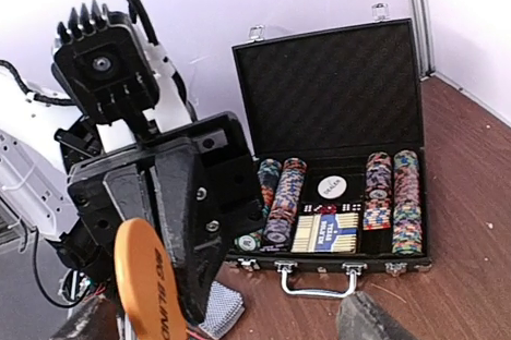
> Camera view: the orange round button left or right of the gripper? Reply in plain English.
Left!
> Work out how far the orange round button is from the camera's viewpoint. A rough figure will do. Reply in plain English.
Around 0.10 metres.
